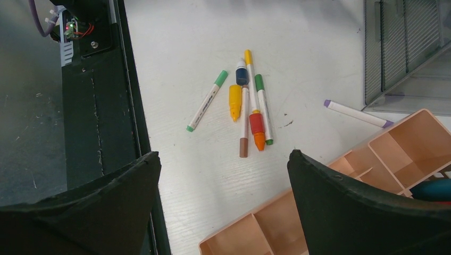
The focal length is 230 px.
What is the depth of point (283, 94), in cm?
39.4
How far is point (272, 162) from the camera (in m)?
0.366
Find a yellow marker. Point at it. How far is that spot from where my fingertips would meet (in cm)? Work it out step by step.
Where the fingertips would meet: pixel (224, 157), depth ≈ 14.9 cm
Yellow marker: pixel (235, 87), depth ≈ 38.7 cm
Ahead = object depth − fingertip depth = 38.7 − 14.9 = 23.8 cm
Right of the fingertips ≈ 1.8 cm
Down from the fingertips ≈ -8.8 cm
Distance = √(ahead² + right² + down²) = √(23.8² + 1.8² + (-8.8)²) = 25.4 cm
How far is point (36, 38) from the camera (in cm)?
49.8
